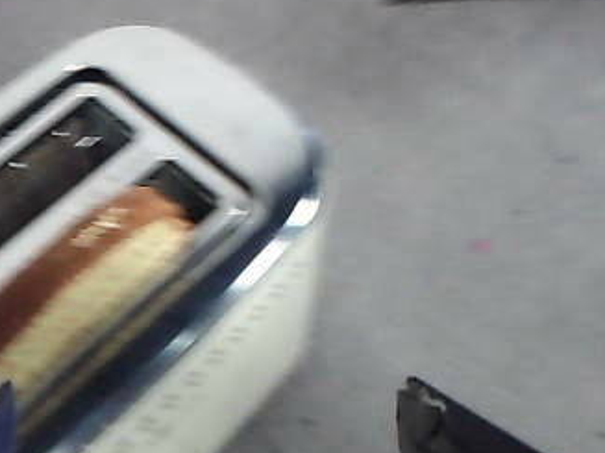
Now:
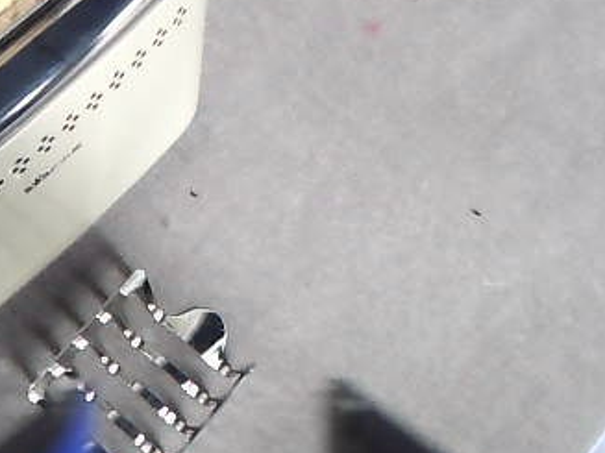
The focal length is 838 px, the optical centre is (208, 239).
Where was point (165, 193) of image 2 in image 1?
[280, 423]
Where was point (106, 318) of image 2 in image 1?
out of view
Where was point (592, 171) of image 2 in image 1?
out of view
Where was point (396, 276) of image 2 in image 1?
out of view
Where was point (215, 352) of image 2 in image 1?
out of view
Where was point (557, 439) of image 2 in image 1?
out of view
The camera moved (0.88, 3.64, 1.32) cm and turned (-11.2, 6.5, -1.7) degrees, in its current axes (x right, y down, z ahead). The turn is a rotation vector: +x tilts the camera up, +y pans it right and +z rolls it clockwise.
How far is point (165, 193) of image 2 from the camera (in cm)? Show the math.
Match in image 1: (280, 423)
Lens distortion: small
Without the rotation = (280, 423) rotated by (11.2, -6.5, 1.7) degrees = (181, 256)
Shift in y = 256 - 193 = 63 px
Pixels from centre = 256 - 239 = 17 px
Depth = (focal length × move down - pixels from centre × move ahead) / shift = (838 × 3.64 - 17 × 1.32) / 63 = (3050.32 - 22.44) / 63 = 3027.88 / 63 = 48.1 cm
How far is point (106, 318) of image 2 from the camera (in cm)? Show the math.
Match in image 1: out of view, so can't triangulate
Depth ≈ 46.4 cm
